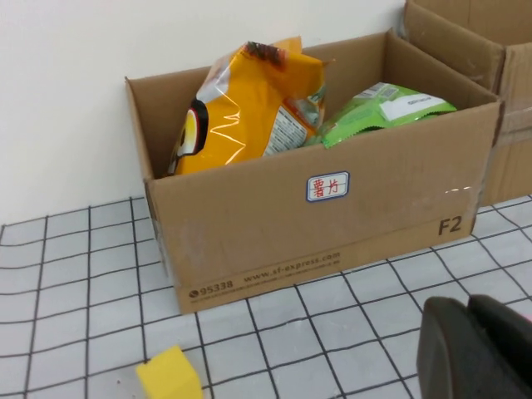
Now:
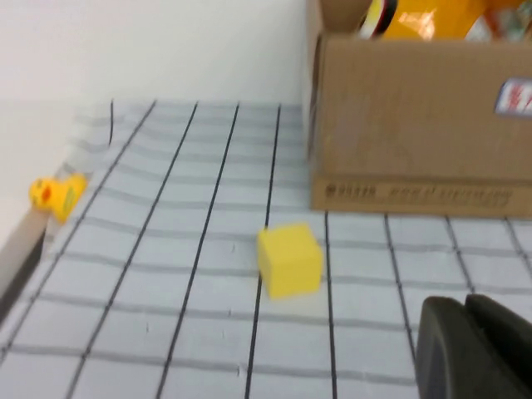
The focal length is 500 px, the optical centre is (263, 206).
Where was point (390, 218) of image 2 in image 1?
[250, 300]
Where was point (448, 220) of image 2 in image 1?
[297, 288]
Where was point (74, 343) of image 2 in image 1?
out of view
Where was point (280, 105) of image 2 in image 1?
[131, 198]
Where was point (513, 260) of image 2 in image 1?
[352, 310]
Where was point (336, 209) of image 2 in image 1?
[203, 309]
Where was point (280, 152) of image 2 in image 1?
[141, 255]
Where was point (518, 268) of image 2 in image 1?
[358, 318]
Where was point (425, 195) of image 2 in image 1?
[273, 275]
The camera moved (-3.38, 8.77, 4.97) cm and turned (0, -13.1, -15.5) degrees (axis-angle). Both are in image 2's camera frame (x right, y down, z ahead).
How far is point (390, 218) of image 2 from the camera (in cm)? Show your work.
Same point in image 1: (250, 300)
Lens distortion: small
With the camera's turn undone = (250, 300) rotated by (0, 13.1, 15.5) degrees = (339, 310)
Parallax in y = 310 - 218 = 92 px
Pixels from centre = 310 - 206 = 104 px
Depth = (focal length * move down - pixels from centre * move ahead) / parallax = (500 * 8.77 - 104 * 4.97) / 92 = (4385 - 516.88) / 92 = 3868.12 / 92 = 42.0 cm
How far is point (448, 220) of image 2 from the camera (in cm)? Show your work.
Same point in image 1: (297, 288)
Lens distortion: small
With the camera's turn undone = (297, 288) rotated by (0, 13.1, 15.5) degrees = (390, 313)
Parallax in y = 313 - 220 = 93 px
Pixels from centre = 313 - 206 = 107 px
Depth = (focal length * move down - pixels from centre * move ahead) / parallax = (500 * 8.77 - 107 * 4.97) / 93 = (4385 - 531.79) / 93 = 3853.21 / 93 = 41.4 cm
